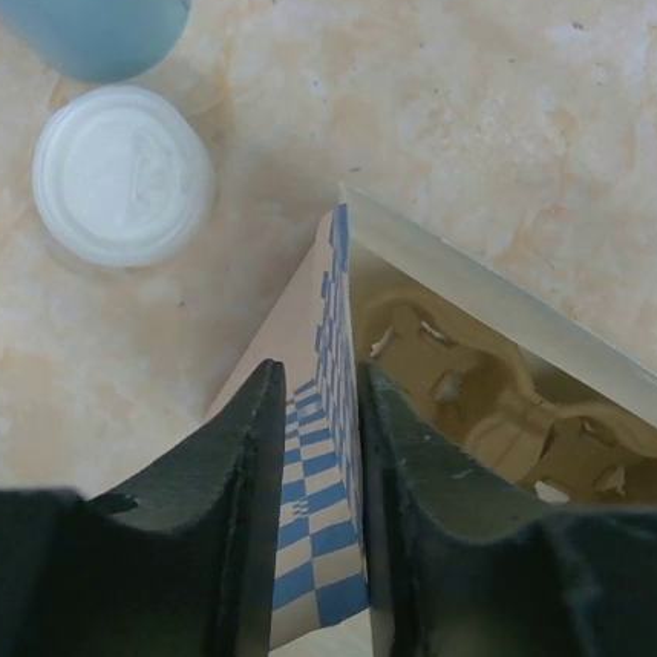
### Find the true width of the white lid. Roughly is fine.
9 centimetres

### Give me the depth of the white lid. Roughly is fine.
35 centimetres

